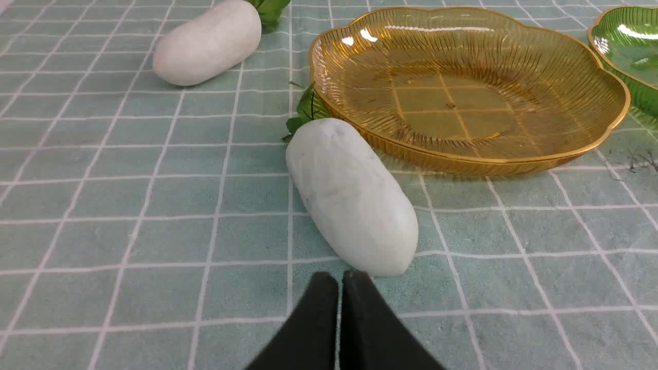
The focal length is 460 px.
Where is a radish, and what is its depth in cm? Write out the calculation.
Pixel: (357, 204)
Edges: (316, 225), (388, 171)
Apparent span = sqrt((388 - 316)**2 + (225 - 171)**2) = 90 px
Physical span ~ 5.1 cm
Depth = focal length * physical span / apparent span = 460 * 5.1 / 90 = 26.1 cm
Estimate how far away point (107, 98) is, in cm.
40.0
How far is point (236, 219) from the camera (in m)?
0.297
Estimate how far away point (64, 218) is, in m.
0.295
